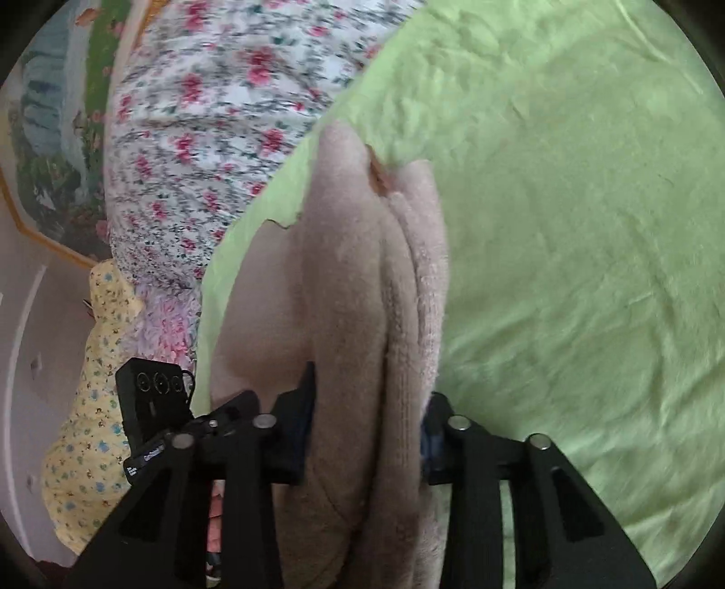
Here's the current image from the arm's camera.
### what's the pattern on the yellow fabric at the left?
It has a small floral print.

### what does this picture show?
A black gripper holds up a bunched beige cloth over a green sheet, with floral fabrics and a framed picture in the background.

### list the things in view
beige cloth, green sheet, floral fabrics, framed picture, black gripper

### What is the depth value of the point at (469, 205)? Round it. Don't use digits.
thirteen centimetres

